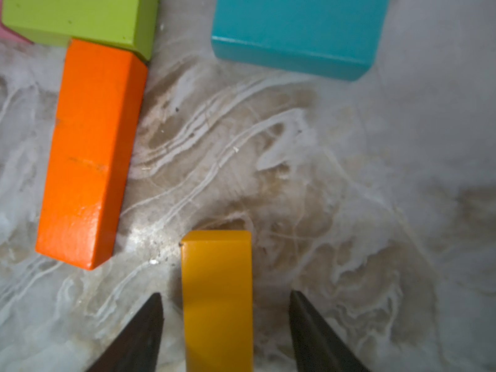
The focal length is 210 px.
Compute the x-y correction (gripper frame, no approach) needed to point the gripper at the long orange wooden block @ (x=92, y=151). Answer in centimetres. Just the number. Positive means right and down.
(-5.7, -6.1)

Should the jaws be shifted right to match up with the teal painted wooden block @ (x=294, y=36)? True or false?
True.

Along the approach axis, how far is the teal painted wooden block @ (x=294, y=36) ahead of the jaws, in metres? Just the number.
0.028

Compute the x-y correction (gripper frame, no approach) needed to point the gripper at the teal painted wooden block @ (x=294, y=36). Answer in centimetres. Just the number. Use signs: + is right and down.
(2.4, -9.9)

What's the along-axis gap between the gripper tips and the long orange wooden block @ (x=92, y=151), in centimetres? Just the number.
2.1

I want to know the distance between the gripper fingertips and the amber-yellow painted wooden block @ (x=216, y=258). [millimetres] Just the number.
28

